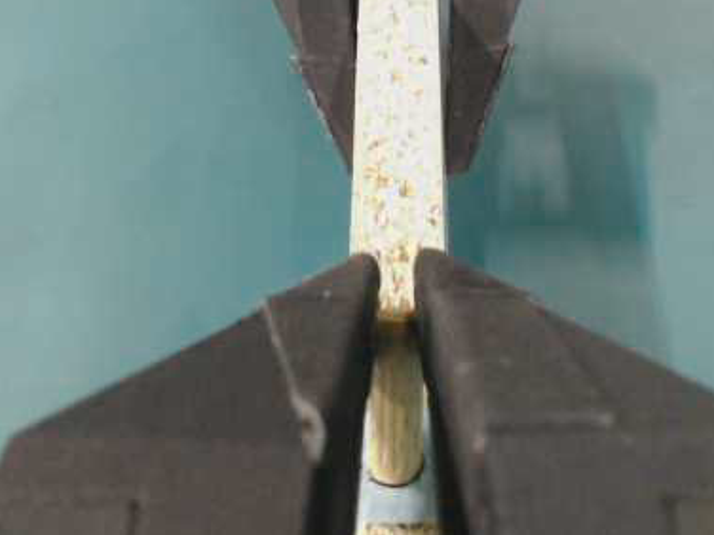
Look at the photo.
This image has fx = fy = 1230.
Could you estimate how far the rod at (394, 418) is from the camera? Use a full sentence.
Seen from the camera, the rod at (394, 418) lies at a depth of 15.8 centimeters.
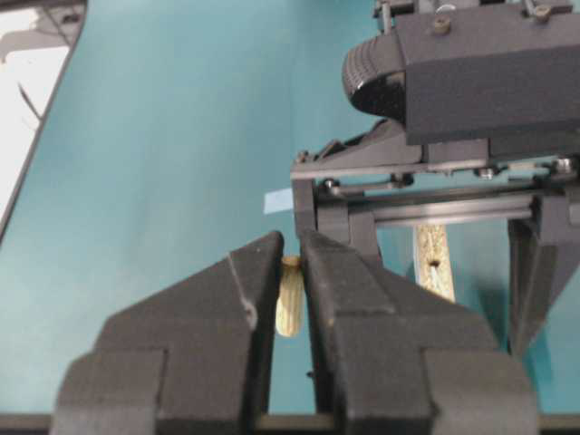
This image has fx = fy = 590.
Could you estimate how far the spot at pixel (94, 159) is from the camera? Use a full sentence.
Seen from the camera, the spot at pixel (94, 159) lies at a depth of 45.7 centimeters.
